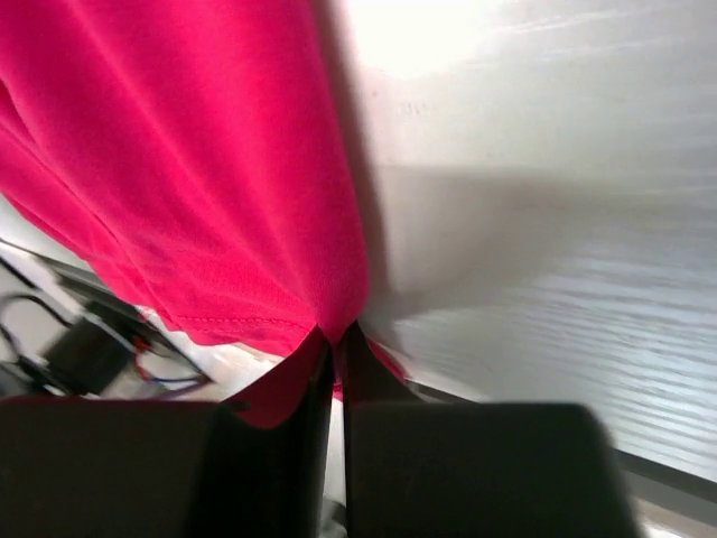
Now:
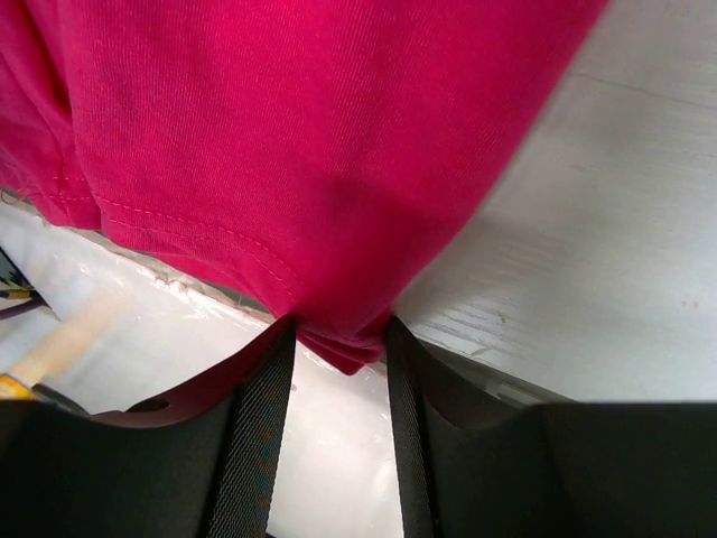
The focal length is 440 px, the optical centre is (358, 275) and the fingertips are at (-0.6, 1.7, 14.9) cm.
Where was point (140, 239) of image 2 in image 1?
[208, 338]
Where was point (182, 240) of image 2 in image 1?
[235, 332]
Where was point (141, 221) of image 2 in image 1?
[201, 326]
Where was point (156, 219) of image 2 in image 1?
[210, 323]
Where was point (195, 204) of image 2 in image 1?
[232, 308]
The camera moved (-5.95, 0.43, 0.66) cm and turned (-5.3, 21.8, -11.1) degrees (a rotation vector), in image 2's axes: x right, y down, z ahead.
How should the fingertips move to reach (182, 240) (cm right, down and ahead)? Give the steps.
In image 1: (235, 332)
Lens distortion: small
Without the rotation = (235, 332) rotated by (5.3, -21.8, 11.1) degrees = (17, 250)
Parallax in x = 17 - 182 = -165 px
Pixels from centre = 17 - 358 = -341 px
Depth = (focal length * move right - pixels from centre * move ahead) / parallax = (440 * (-5.95) - (-341) * 0.66) / (-165) = (-2618 - (-225.06)) / (-165) = -2392.94 / (-165) = 14.5 cm
Right of the camera = (x - centre x) * depth / focal length = (182 - 358) * 14.5 / 440 = -5.8 cm
Down from the camera = (y - centre y) * depth / focal length = (240 - 275) * 14.5 / 440 = -1.2 cm
From the fingertips = (right, down, depth) - fingertips = (-5.8, -1.2, 14.5) - (-0.6, 1.7, 14.9) = (-5.2, -2.9, -0.4) cm
Between the fingers? no
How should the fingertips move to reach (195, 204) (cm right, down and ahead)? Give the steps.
In image 1: (232, 308)
Lens distortion: small
Without the rotation = (232, 308) rotated by (5.3, -21.8, 11.1) degrees = (17, 221)
Parallax in x = 17 - 195 = -178 px
Pixels from centre = 17 - 358 = -341 px
Depth = (focal length * move right - pixels from centre * move ahead) / parallax = (440 * (-5.95) - (-341) * 0.66) / (-178) = (-2618 - (-225.06)) / (-178) = -2392.94 / (-178) = 13.4 cm
Right of the camera = (x - centre x) * depth / focal length = (195 - 358) * 13.4 / 440 = -5.0 cm
Down from the camera = (y - centre y) * depth / focal length = (204 - 275) * 13.4 / 440 = -2.2 cm
From the fingertips = (right, down, depth) - fingertips = (-5.0, -2.2, 13.4) - (-0.6, 1.7, 14.9) = (-4.4, -3.9, -1.5) cm
Between the fingers? no
